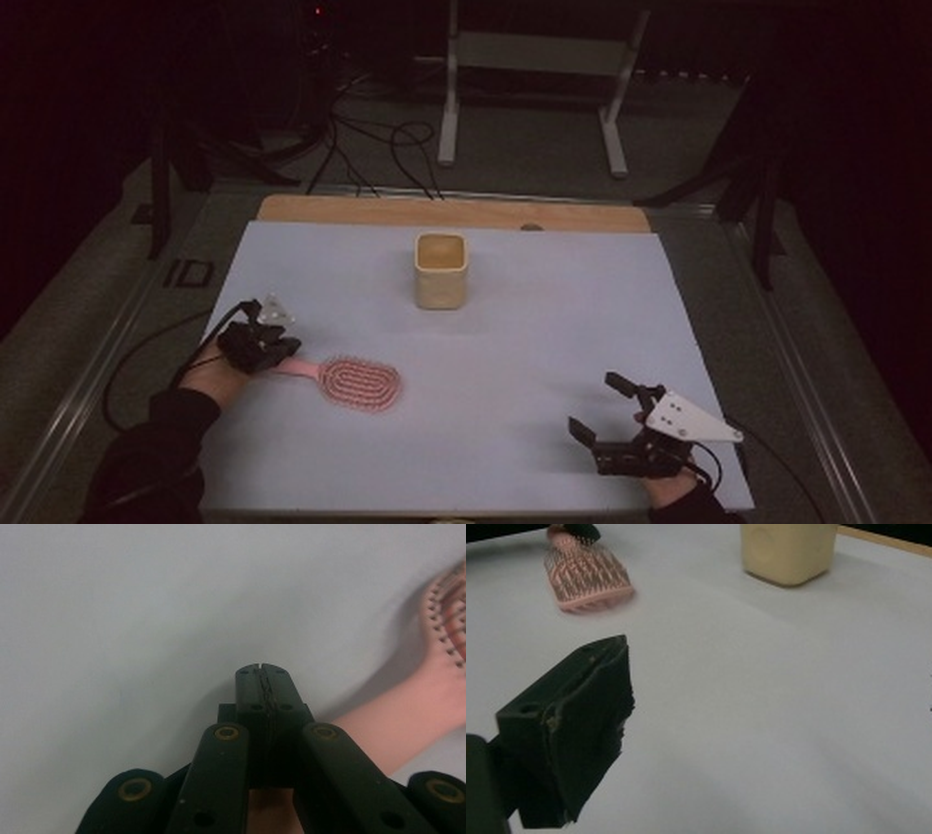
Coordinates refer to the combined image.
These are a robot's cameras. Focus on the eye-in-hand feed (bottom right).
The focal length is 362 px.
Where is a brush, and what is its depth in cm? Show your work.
Pixel: (589, 581)
Edges: (549, 581), (611, 555)
Size in pixels = sqrt((611 - 549)^2 + (581 - 555)^2) = 67 px
Physical size: about 6.6 cm
Distance from the camera = focal length * physical size / size in pixels = 362 * 6.6 / 67 = 35.7 cm
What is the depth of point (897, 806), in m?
0.172
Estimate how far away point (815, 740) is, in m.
0.207
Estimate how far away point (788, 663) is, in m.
0.266
